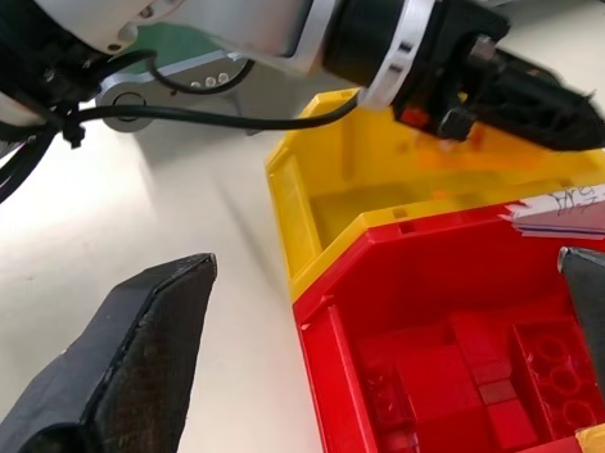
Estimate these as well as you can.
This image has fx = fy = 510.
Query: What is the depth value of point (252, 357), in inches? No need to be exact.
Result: Roughly 11in.
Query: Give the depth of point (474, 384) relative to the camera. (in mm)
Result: Roughly 243mm from the viewpoint.
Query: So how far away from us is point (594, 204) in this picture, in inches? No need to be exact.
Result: About 9in from the camera.
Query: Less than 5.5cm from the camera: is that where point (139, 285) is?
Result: nope
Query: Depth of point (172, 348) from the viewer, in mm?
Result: 80mm.
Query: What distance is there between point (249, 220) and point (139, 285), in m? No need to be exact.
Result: Close to 0.28m.
